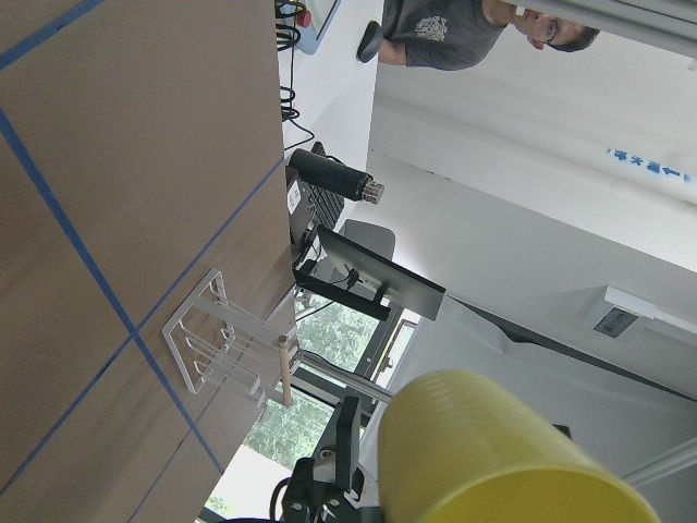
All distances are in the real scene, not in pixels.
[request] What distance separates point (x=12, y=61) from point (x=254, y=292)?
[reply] 682 millimetres
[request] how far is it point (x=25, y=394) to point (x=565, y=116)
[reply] 2761 millimetres
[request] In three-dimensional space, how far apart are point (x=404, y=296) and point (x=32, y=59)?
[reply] 1009 millimetres
